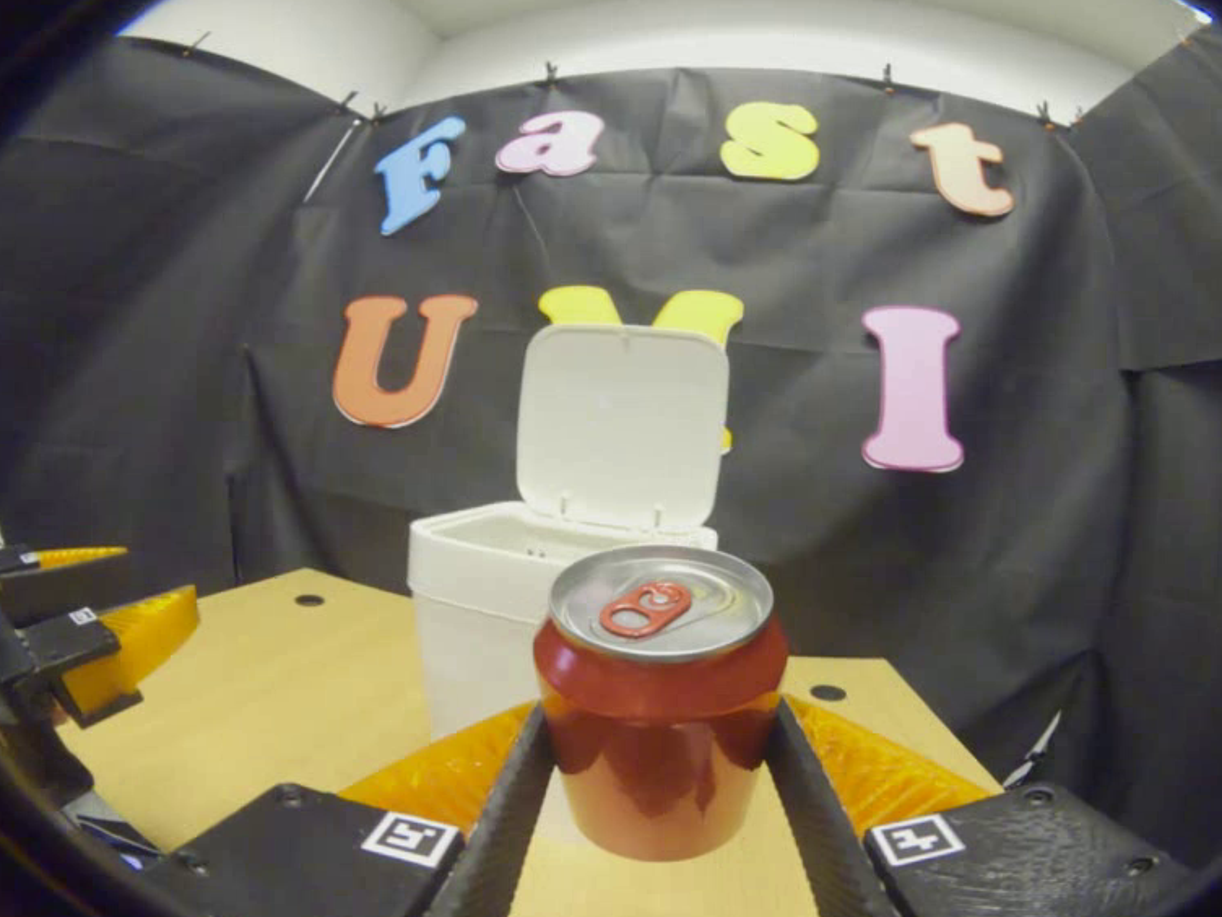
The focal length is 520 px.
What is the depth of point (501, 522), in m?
0.447
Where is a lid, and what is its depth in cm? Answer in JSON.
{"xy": [624, 384], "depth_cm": 46.7}
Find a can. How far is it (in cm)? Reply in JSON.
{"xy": [660, 649], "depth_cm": 10.1}
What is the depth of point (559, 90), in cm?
88.6
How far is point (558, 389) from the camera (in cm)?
47.8
